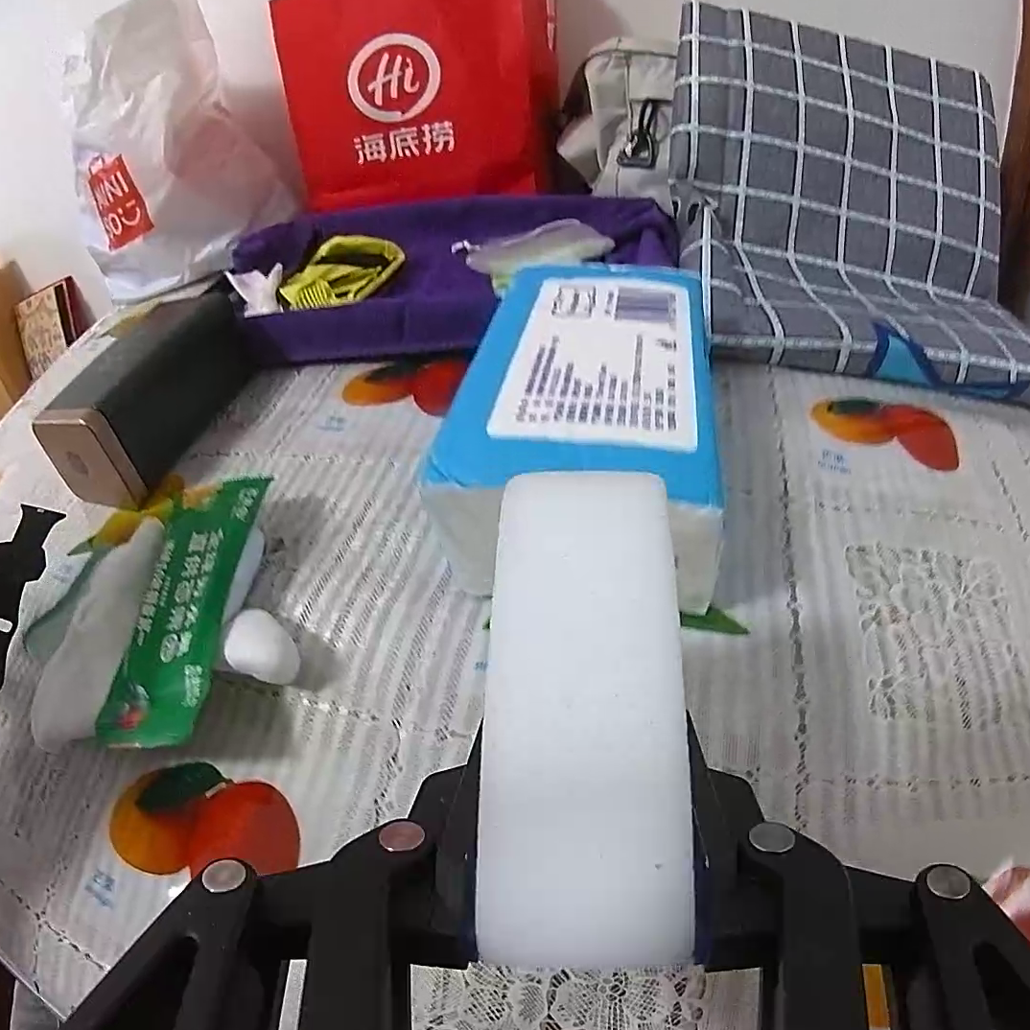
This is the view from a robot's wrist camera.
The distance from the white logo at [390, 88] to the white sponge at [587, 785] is 21.1 inches.
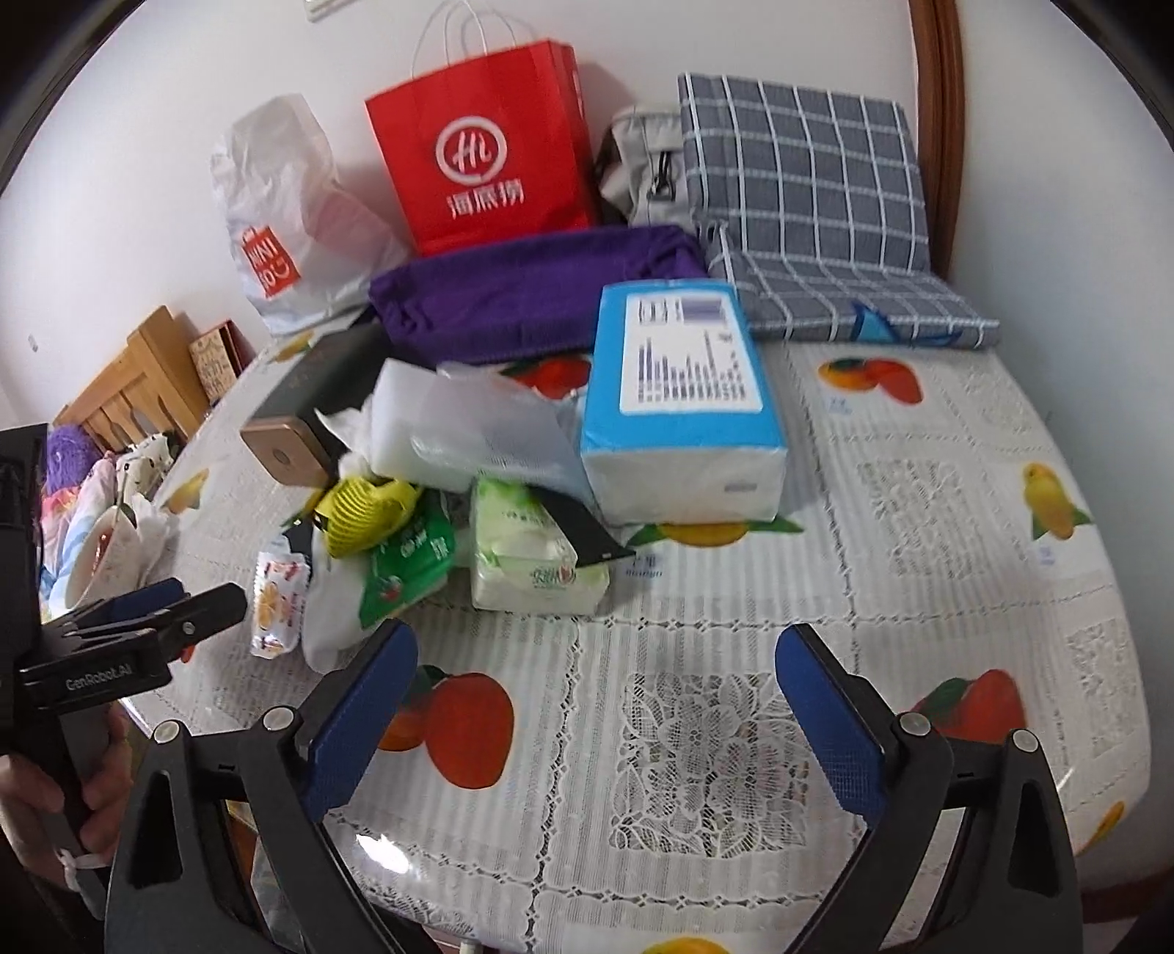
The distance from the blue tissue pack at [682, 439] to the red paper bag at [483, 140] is 17.6 inches.
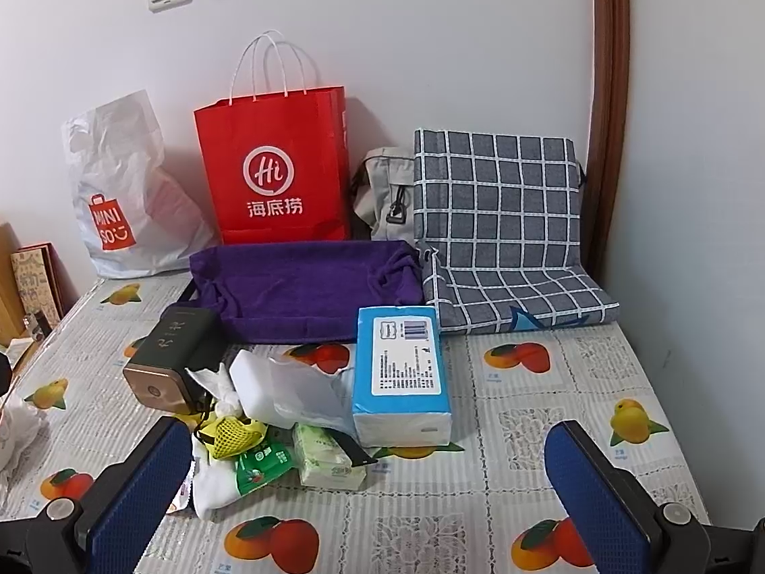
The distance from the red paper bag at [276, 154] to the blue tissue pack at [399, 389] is 17.0 inches.
